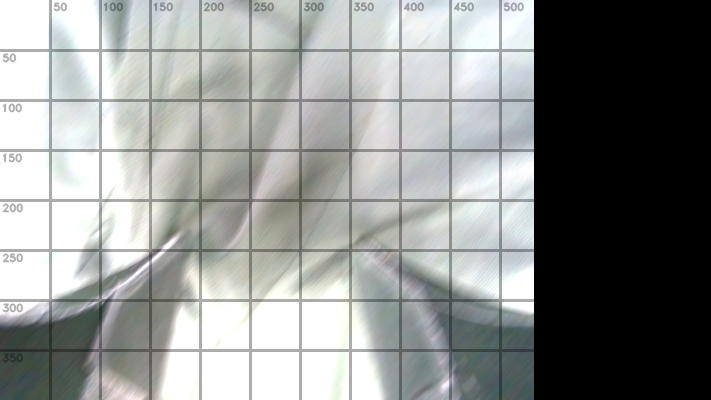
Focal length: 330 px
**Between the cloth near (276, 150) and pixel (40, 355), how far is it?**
roughly 10.0 cm

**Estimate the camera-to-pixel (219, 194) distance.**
roughly 14.5 cm

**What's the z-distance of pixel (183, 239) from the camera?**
roughly 14.8 cm

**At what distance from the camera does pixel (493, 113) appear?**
roughly 12.8 cm

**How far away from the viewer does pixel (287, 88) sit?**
roughly 13.0 cm

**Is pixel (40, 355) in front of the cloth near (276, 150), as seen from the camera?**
yep

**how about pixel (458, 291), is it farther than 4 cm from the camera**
yep

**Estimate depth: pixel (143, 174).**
roughly 14.0 cm

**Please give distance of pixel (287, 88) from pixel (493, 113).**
roughly 8.2 cm

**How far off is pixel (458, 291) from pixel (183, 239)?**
roughly 10.9 cm

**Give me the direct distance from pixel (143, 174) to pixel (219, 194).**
roughly 3.4 cm

